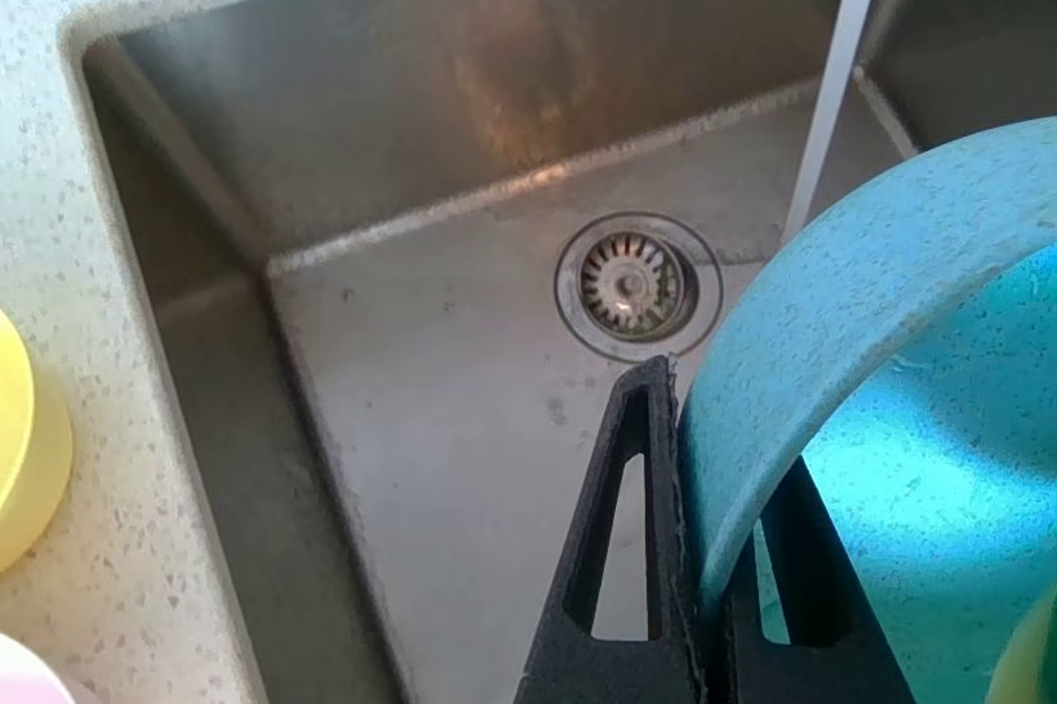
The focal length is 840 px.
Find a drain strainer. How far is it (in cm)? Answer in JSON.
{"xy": [639, 277], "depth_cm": 61.3}
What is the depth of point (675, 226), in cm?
62.9
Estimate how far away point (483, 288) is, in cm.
60.0
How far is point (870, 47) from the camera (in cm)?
63.0
